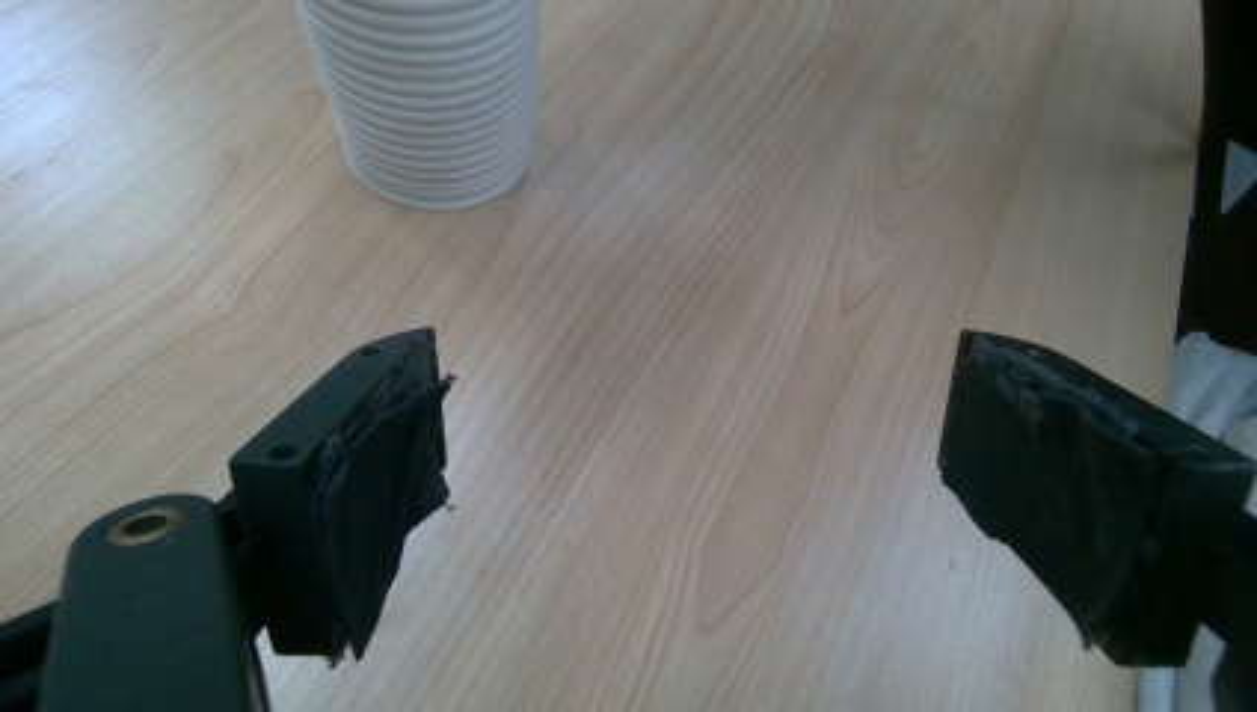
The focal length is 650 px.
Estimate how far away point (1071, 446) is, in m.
0.073
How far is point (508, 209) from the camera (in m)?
0.240
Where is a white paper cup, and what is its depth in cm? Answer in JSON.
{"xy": [425, 63], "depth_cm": 18.1}
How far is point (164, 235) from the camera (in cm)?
21.4
